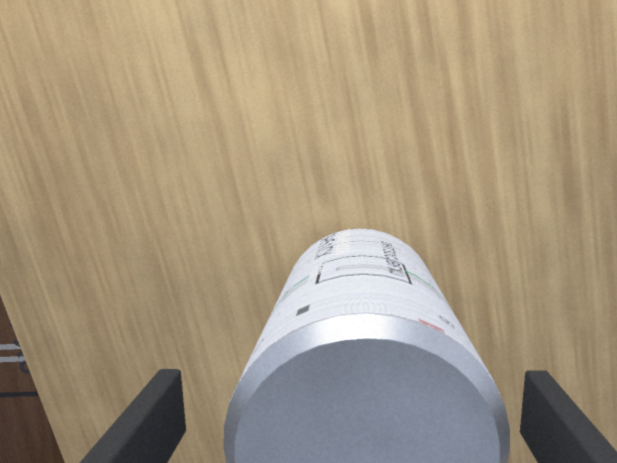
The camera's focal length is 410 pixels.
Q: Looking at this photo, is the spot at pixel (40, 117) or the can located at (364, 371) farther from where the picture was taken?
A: spot at pixel (40, 117)
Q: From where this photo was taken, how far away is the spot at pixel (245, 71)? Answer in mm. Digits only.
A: 192
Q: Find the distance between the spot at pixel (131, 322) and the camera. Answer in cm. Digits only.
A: 22.5
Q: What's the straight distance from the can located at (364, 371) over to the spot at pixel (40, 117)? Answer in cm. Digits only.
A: 19.7
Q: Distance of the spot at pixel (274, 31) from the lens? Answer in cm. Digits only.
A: 18.7
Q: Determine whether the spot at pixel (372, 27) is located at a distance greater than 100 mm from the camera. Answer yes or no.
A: Yes
